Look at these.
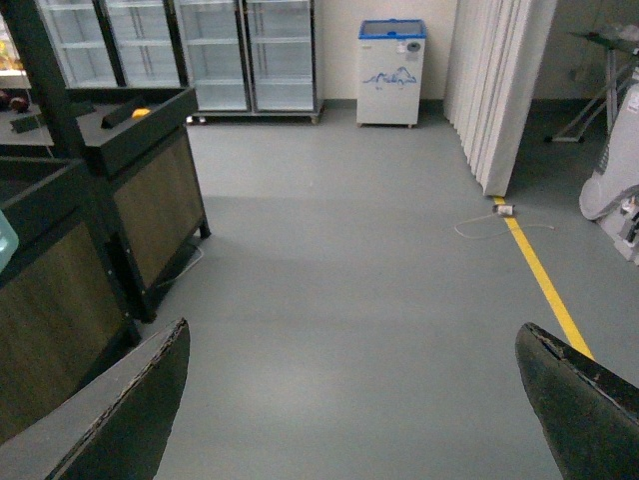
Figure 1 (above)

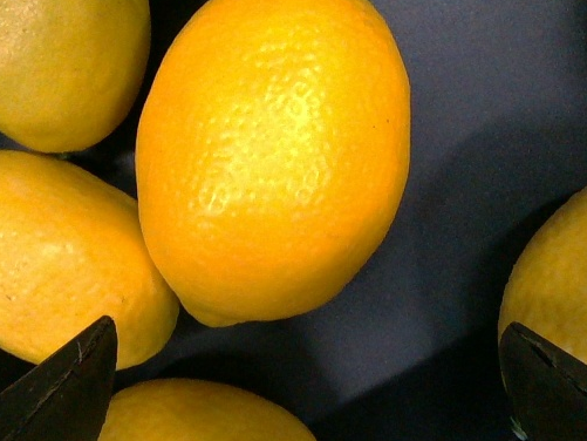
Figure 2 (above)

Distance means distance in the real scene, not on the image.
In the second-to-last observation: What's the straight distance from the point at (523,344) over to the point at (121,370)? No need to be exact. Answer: 9 cm
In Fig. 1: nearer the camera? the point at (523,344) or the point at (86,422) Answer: the point at (86,422)
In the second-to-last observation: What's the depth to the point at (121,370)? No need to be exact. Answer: 8 cm
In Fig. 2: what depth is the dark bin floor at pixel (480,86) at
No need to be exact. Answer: 14 cm
